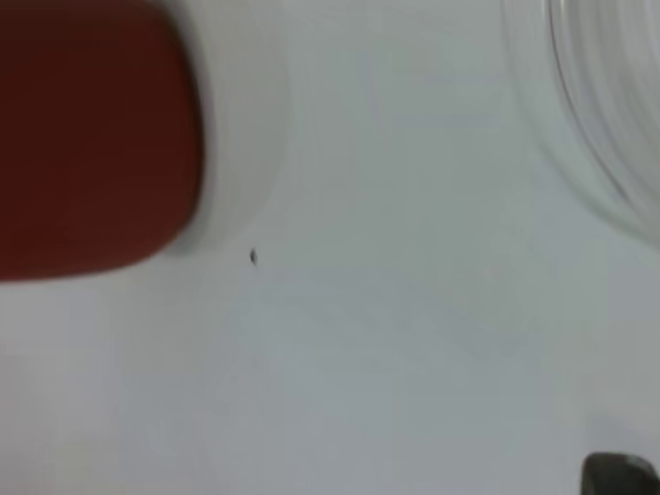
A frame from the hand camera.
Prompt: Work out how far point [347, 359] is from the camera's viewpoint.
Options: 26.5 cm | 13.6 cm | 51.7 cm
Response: 26.5 cm

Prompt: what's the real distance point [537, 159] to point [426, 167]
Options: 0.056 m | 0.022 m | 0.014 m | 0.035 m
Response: 0.035 m

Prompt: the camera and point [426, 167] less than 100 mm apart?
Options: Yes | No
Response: No

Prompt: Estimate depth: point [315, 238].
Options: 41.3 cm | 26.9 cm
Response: 26.9 cm

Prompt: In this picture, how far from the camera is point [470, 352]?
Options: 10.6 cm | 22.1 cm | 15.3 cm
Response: 22.1 cm

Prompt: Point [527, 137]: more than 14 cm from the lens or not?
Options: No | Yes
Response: Yes

